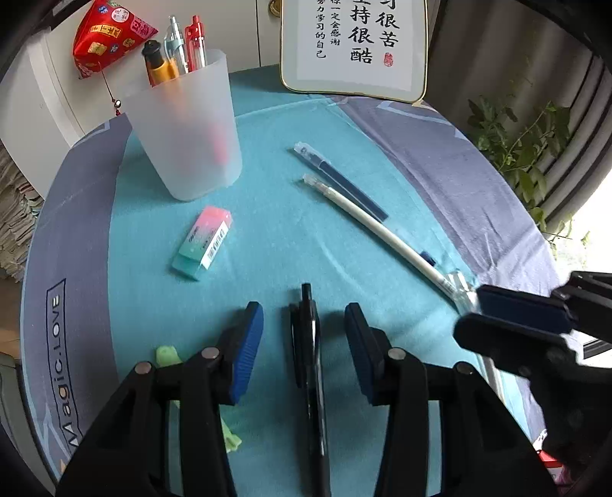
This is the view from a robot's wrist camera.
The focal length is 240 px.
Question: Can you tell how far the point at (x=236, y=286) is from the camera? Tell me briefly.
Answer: 130mm from the camera.

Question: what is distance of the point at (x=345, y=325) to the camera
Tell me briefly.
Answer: Roughly 115mm.

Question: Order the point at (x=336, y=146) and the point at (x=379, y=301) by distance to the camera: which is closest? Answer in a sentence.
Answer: It looks like the point at (x=379, y=301) is nearer.

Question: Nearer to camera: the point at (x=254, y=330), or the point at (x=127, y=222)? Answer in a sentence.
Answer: The point at (x=254, y=330) is nearer.

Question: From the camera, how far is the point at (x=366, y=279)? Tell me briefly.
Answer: Looks like 135mm.

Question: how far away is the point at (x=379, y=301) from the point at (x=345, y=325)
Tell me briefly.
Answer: About 27mm.

